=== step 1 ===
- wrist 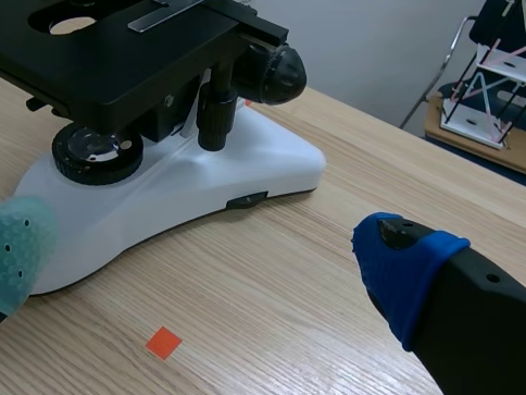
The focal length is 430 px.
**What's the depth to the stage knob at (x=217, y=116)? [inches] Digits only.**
11.8

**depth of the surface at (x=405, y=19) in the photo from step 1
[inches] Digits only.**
49.7

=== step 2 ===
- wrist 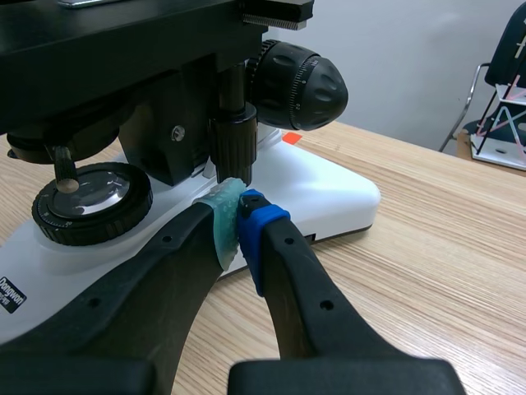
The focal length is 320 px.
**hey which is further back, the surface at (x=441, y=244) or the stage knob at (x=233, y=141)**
surface at (x=441, y=244)

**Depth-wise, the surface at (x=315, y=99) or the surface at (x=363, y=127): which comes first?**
surface at (x=315, y=99)

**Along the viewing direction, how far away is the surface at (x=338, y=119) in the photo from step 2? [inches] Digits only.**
52.5

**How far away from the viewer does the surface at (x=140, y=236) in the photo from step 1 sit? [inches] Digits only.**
13.1

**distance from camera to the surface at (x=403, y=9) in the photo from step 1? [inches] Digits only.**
49.0

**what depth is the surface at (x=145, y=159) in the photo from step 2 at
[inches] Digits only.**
8.3

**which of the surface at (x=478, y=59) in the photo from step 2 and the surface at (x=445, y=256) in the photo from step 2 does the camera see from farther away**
surface at (x=478, y=59) in the photo from step 2

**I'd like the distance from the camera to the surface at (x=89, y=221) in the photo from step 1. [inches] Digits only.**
11.5

